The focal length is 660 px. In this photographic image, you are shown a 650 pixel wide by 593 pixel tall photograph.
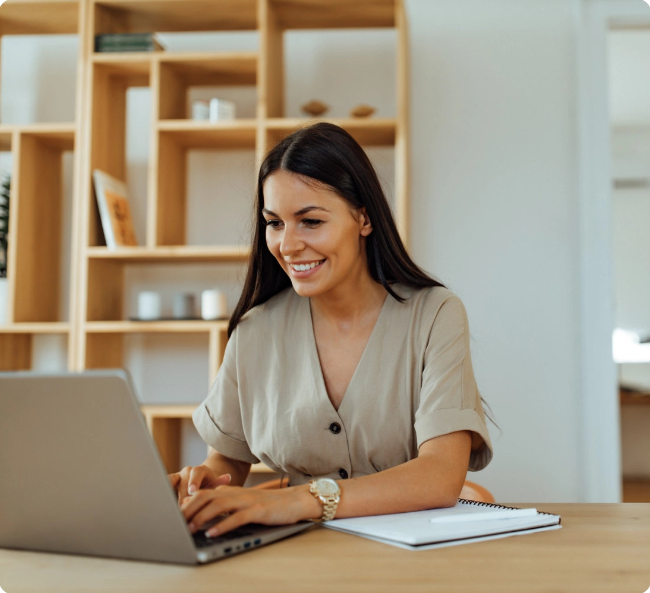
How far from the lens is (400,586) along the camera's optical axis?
67 cm

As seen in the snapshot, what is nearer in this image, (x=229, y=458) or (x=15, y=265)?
(x=229, y=458)

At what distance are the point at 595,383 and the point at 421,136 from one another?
123 cm

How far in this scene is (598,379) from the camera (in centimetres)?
262

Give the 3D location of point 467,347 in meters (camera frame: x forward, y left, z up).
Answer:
(1.33, -0.29, -0.10)

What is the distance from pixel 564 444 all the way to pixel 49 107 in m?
2.64

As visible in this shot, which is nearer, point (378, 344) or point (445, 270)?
point (378, 344)

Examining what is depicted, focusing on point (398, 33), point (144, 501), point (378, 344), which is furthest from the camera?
point (398, 33)

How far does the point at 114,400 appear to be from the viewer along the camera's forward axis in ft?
2.27

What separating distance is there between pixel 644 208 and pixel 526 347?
95 centimetres

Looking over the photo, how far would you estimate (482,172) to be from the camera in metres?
2.75

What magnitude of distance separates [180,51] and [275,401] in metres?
2.02

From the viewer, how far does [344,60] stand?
282 centimetres

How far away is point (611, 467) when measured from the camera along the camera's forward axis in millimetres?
2588

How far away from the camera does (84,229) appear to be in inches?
96.7

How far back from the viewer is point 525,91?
2.75 metres

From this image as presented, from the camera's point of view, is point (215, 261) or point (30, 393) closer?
point (30, 393)

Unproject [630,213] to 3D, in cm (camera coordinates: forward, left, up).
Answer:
(300, -140, 38)

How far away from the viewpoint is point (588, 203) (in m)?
2.65

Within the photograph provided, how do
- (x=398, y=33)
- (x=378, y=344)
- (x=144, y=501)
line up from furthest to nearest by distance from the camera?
1. (x=398, y=33)
2. (x=378, y=344)
3. (x=144, y=501)

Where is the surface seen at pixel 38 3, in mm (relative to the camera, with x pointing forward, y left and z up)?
(2523, 1102, 1125)

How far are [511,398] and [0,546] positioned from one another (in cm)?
220

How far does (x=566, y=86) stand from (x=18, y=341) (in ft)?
8.28
